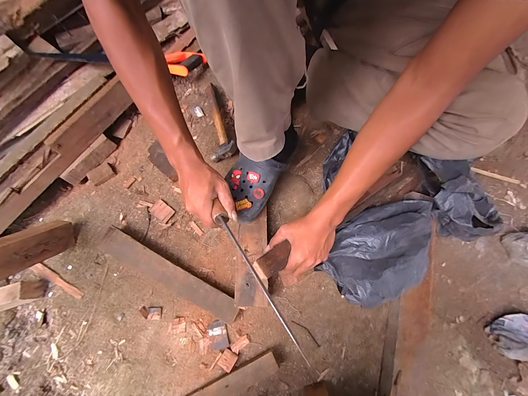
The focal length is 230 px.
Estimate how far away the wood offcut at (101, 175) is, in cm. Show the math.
Opposite edges: (89, 182), (112, 166)
Actual size ≈ 7.4 cm
Size in pixels = √((112 - 89)² + (182 - 166)²) = 28 px
Distance from the camera = focal length · actual size / size in pixels = 230 · 7.4 / 28 = 60.8 cm
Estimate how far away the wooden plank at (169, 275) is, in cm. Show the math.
Opposite edges: (103, 235), (236, 317)
Actual size ≈ 33.3 cm
Size in pixels = √((236 - 103)² + (317 - 235)²) = 156 px
Distance from the camera = focal length · actual size / size in pixels = 230 · 33.3 / 156 = 49.1 cm
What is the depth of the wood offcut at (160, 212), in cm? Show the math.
Opposite edges: (152, 204), (170, 218)
Actual size ≈ 5.5 cm
Size in pixels = √((170 - 152)² + (218 - 204)²) = 23 px
Distance from the camera = focal length · actual size / size in pixels = 230 · 5.5 / 23 = 55.0 cm
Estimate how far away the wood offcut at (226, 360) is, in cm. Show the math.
Opposite edges: (232, 351), (221, 368)
Actual size ≈ 4.0 cm
Size in pixels = √((232 - 221)² + (368 - 351)²) = 20 px
Distance from the camera = focal length · actual size / size in pixels = 230 · 4.0 / 20 = 46.0 cm
